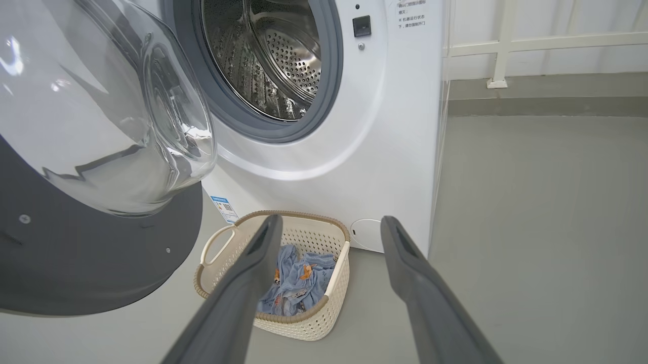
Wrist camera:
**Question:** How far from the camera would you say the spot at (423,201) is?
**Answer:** 40.5 cm

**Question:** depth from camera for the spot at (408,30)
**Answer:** 26.7 cm

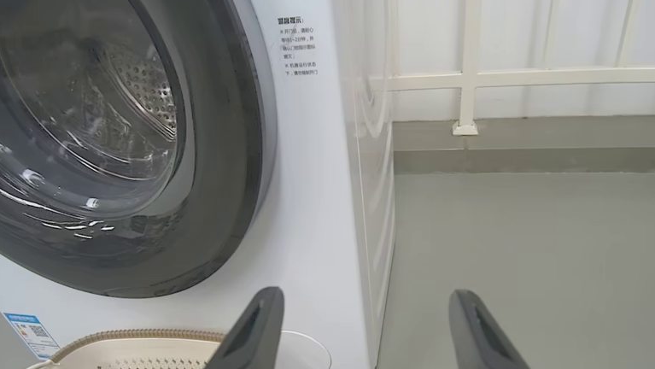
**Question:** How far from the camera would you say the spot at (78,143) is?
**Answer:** 52.0 cm

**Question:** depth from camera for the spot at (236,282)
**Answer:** 50.8 cm

